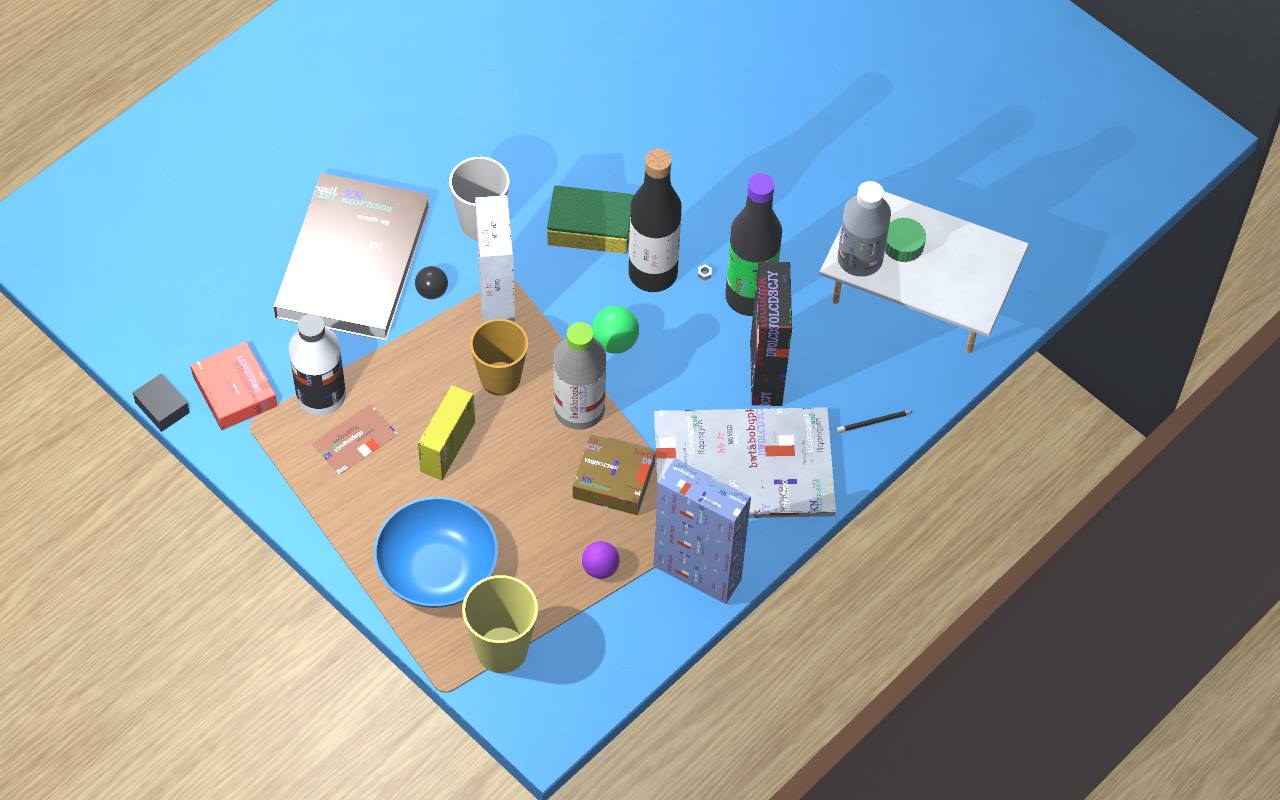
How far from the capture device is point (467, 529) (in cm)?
317.0

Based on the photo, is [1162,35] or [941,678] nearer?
[941,678]

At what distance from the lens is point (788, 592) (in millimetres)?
4006

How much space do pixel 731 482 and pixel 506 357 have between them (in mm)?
311

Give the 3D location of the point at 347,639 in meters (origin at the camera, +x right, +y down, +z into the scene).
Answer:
(-0.415, 0.340, 3.952)

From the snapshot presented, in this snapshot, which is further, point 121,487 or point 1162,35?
point 121,487

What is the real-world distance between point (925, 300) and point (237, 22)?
5.456 feet

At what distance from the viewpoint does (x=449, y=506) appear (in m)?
3.168

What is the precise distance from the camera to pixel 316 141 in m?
3.467

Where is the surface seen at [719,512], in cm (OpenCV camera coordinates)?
(8.5, 12.1, 298.2)

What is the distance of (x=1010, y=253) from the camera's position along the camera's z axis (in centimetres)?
331.8

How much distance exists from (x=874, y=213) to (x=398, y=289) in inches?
22.85

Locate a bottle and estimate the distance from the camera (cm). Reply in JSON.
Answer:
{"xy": [579, 378], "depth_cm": 316.0}

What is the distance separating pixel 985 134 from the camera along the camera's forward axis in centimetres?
349.6

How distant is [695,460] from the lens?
322.7cm

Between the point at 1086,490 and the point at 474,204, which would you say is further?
the point at 1086,490

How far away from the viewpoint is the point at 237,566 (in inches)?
157.81

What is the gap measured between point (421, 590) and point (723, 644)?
90.9cm
